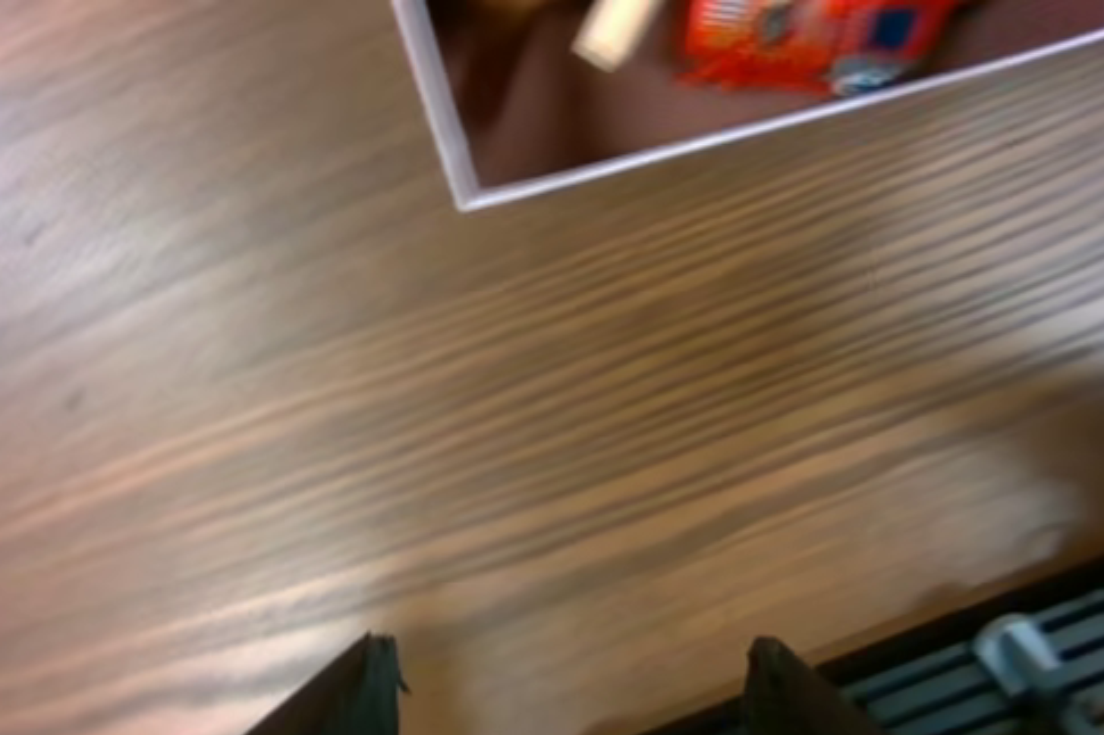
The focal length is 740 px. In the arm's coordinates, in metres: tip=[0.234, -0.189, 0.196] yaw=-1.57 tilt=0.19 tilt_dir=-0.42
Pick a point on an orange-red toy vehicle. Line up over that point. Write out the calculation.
Orange-red toy vehicle: at (836, 46)
Going straight down, the gripper lands at: (534, 352)
Offset right in the picture ≈ 0.094 m
Offset up in the picture ≈ 0.105 m
Picture right, in the arm's axes = (cos(yaw), sin(yaw)) = (cos(-1.57), sin(-1.57)) = (0.001, -1.000)
Picture up, in the arm's axes = (-sin(yaw), cos(yaw)) = (1.000, 0.001)
Move = offset right · picture right + offset up · picture up = 0.094 · (0.001, -1.000) + 0.105 · (1.000, 0.001) = (0.105, -0.094) m
Goal = tip + move = (0.234, -0.189) + (0.105, -0.094) = (0.339, -0.283) m
Distance to move = √(0.105² + (-0.094)²) = 0.141 m
Lined up already (within 0.02 m)? 0.141 ≥ 0.02, so no
